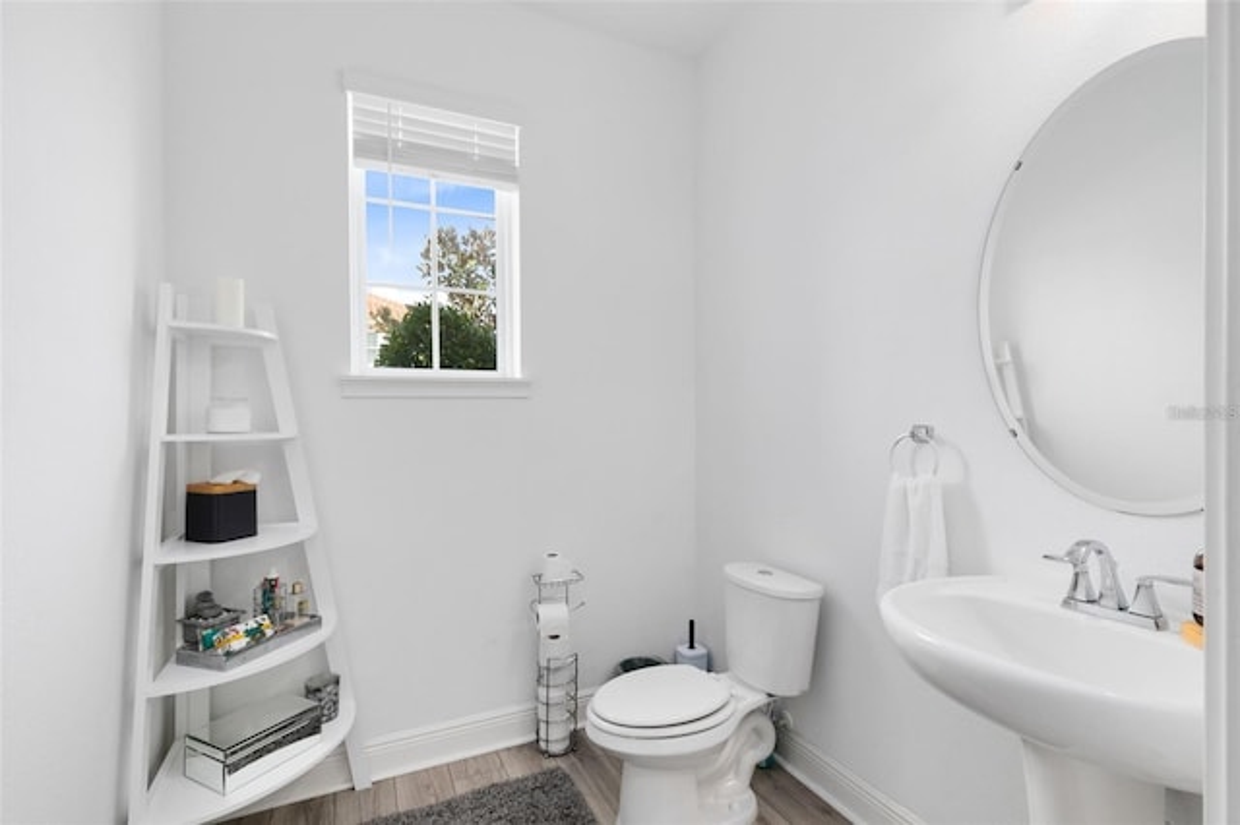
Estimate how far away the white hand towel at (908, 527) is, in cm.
152.6
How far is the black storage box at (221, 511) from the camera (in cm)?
170.5
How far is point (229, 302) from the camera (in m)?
1.75
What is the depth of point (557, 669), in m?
2.24
